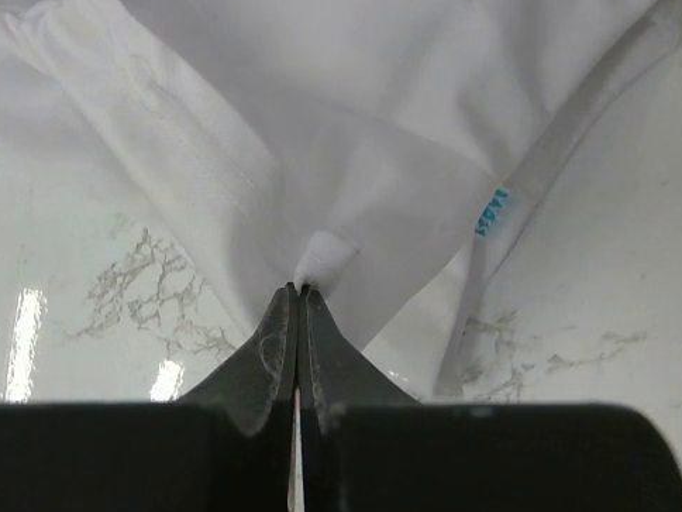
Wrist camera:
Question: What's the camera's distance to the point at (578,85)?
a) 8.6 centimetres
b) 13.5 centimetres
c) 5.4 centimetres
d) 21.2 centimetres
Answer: d

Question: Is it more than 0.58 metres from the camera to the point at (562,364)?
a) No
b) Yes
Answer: a

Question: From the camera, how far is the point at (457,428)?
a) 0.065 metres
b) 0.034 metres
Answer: b

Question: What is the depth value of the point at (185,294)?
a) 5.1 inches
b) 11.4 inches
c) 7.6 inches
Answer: b

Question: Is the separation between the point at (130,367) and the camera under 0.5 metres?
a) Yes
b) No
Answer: a

